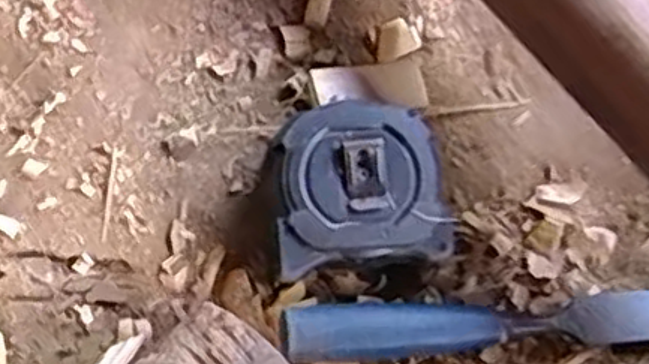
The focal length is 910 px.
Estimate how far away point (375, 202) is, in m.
0.413
